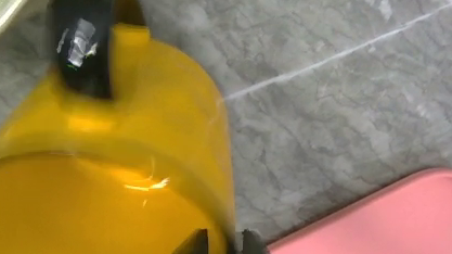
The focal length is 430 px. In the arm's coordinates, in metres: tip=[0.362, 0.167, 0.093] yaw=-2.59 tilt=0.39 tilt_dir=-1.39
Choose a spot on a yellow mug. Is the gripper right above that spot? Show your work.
Yellow mug: pixel (22, 224)
Spot straight below the gripper: (223, 239)
Gap right in the image ≈ -0.065 m
Gap up in the image ≈ 0.012 m
Image right, in the arm's axes = (cos(yaw), sin(yaw)) = (cos(-2.59), sin(-2.59)) = (-0.852, -0.524)
Image up, in the arm's axes = (-sin(yaw), cos(yaw)) = (0.524, -0.852)
Move = gap right × image right + gap up × image up = -0.065 × (-0.852, -0.524) + 0.012 × (0.524, -0.852) = (0.062, 0.024) m
New position = tip + move = (0.362, 0.167) + (0.062, 0.024) = (0.424, 0.191) m
Length of the move = √(0.062² + 0.024²) = 0.066 m
Lined up (within 0.02 m)? 0.066 ≥ 0.02, so no
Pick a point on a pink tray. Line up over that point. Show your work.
Pink tray: pixel (410, 248)
Spot straight below the gripper: (223, 239)
Gap right in the image ≈ 0.126 m
Gap up in the image ≈ -0.080 m
Image right, in the arm's axes = (cos(yaw), sin(yaw)) = (cos(-2.59), sin(-2.59)) = (-0.852, -0.524)
Image up, in the arm's axes = (-sin(yaw), cos(yaw)) = (0.524, -0.852)
Move = gap right × image right + gap up × image up = 0.126 × (-0.852, -0.524) + (-0.080) × (0.524, -0.852) = (-0.149, 0.002) m
New position = tip + move = (0.362, 0.167) + (-0.149, 0.002) = (0.213, 0.169) m
Length of the move = √((-0.149)² + 0.002²) = 0.149 m
Lined up before moving (within 0.02 m)? 0.149 ≥ 0.02, so no
